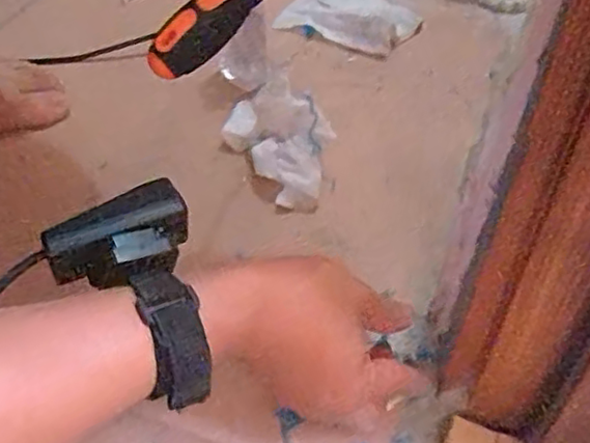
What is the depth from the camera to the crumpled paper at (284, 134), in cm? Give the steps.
Opposite edges: (234, 104), (319, 204)
True size across the line of sight ≈ 10.6 cm
Size in pixels = sqrt((319 - 234)^2 + (204 - 104)^2) = 131 px
Focal length ≈ 680 px
Distance = focal length * true size / size in pixels = 680 * 10.6 / 131 = 55.0 cm
